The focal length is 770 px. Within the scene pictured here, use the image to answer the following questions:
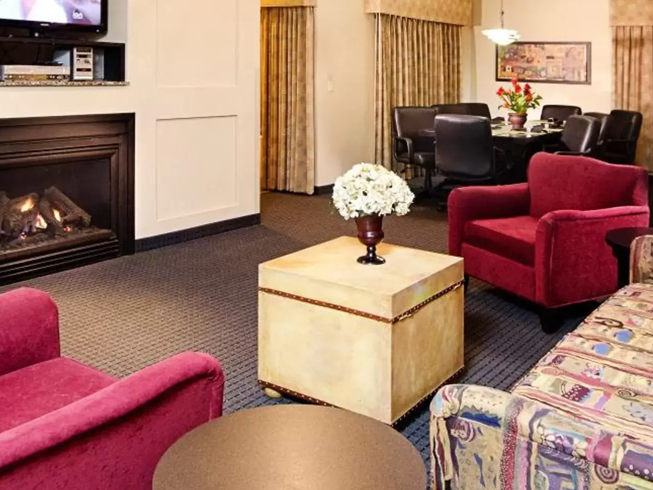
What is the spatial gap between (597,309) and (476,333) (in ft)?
3.29

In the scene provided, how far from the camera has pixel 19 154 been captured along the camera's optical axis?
4.48 m

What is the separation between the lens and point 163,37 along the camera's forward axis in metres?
5.14

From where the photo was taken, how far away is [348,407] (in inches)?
107

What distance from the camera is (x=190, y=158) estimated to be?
5.51 meters

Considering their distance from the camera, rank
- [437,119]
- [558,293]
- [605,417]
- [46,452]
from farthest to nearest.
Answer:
1. [437,119]
2. [558,293]
3. [605,417]
4. [46,452]

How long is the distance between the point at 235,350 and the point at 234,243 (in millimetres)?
2132

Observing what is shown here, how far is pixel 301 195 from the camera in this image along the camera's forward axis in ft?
25.0

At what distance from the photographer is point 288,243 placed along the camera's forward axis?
557cm

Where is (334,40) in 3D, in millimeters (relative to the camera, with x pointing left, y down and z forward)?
(-81, -2056, 7527)

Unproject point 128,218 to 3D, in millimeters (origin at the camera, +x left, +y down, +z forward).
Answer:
(1299, -190, 5151)

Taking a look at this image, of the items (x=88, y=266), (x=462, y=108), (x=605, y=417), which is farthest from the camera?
(x=462, y=108)

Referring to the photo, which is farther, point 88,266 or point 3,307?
point 88,266

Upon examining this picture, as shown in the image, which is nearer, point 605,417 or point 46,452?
point 46,452

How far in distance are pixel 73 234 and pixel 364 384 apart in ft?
9.73

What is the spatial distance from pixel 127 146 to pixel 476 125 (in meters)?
2.89

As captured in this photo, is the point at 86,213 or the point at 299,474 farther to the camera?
the point at 86,213

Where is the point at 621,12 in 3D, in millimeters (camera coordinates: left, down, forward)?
(-3459, -2718, 8614)

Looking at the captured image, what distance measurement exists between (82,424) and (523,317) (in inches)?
110

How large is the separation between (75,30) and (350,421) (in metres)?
3.86

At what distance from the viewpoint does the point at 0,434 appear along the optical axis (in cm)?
161

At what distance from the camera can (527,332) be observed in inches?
145

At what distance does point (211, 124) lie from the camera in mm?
5608
